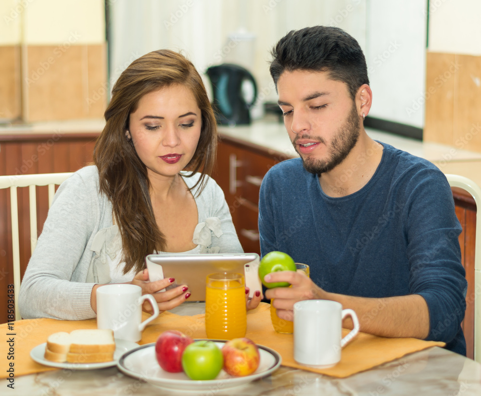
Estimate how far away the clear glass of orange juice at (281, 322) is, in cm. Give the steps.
Edges: (298, 263), (278, 332)
Actual size ~ 13.5 cm
Apparent size = sqrt((298 - 278)**2 + (332 - 263)**2) = 72 px
Focal length ~ 620 px
Distance = focal length * actual size / apparent size = 620 * 13.5 / 72 = 116.2 cm
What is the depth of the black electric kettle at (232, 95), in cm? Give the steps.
Edges: (229, 63), (229, 125)
Actual size ~ 34.7 cm
Apparent size = 125 - 63 = 62 px
Distance = focal length * actual size / apparent size = 620 * 34.7 / 62 = 347.0 cm
